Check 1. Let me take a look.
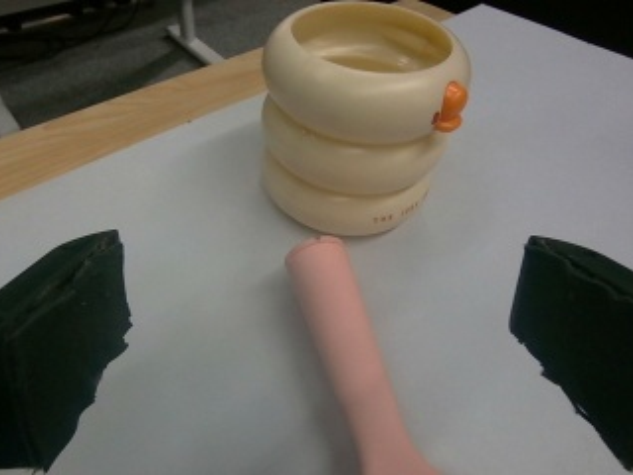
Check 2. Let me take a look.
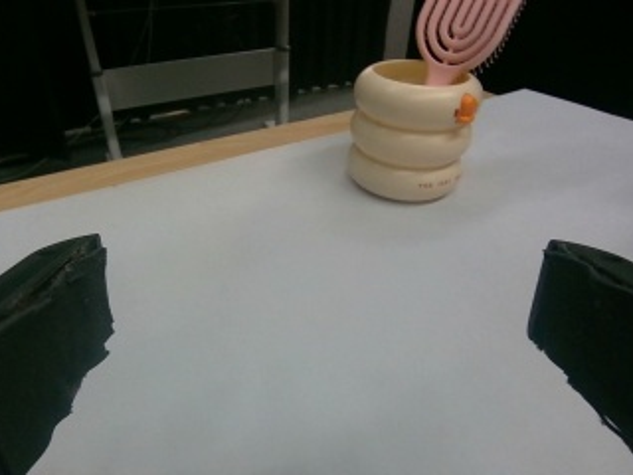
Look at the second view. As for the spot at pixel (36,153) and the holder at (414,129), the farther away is the spot at pixel (36,153).
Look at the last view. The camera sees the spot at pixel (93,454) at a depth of 18.7 cm.
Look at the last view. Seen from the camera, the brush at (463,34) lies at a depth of 33.7 cm.
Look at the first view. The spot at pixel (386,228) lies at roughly 24.8 cm from the camera.
